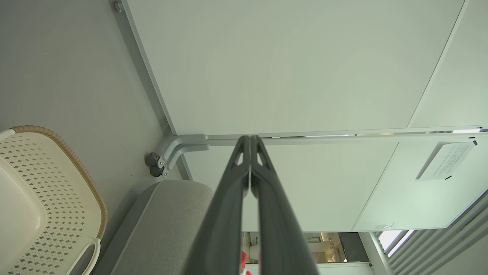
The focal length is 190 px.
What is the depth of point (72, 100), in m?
0.501
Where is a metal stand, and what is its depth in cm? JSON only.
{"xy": [185, 143], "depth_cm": 97.4}
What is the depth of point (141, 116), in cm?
79.8
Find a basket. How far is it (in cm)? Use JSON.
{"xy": [53, 213], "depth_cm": 41.2}
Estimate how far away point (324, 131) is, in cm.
90.8
